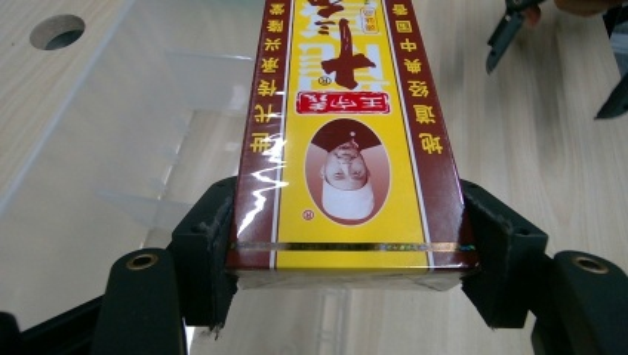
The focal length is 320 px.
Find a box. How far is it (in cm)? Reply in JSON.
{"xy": [350, 218], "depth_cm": 8.2}
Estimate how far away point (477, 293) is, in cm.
8.0
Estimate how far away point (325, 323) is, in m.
0.193
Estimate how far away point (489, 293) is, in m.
0.075
